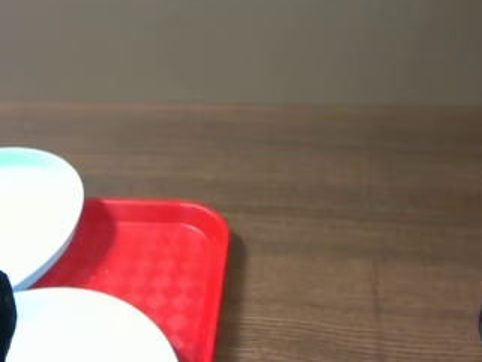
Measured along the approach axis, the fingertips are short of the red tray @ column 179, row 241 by 23.6 cm.
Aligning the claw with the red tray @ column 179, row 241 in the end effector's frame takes 5.6 cm to the left and 17.7 cm down.
